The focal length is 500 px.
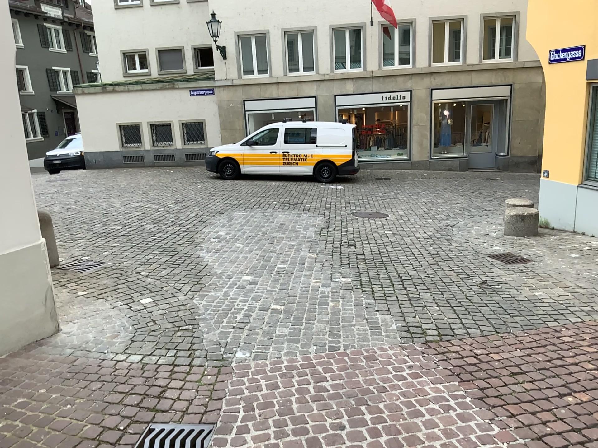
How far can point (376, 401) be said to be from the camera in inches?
115

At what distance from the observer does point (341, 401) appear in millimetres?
2938

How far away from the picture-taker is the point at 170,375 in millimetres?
3279

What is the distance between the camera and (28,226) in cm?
369

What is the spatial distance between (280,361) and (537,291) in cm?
287

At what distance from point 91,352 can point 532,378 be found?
303 cm

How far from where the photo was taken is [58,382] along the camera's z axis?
316 centimetres

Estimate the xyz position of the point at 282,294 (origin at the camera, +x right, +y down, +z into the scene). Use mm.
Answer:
(-109, 678, 4824)

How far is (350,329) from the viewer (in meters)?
4.06

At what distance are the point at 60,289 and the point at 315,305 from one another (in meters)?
2.49

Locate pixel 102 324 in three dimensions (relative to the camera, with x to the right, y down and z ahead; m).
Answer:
(-1.56, 0.82, 4.07)

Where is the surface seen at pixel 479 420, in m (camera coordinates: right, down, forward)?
(1.02, 1.08, 2.73)

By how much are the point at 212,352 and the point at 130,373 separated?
1.94 ft

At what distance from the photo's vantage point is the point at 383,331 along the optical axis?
4.01m

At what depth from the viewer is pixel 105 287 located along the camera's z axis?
493 cm

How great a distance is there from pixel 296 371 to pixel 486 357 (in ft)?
4.44

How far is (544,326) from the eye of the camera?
13.4 feet
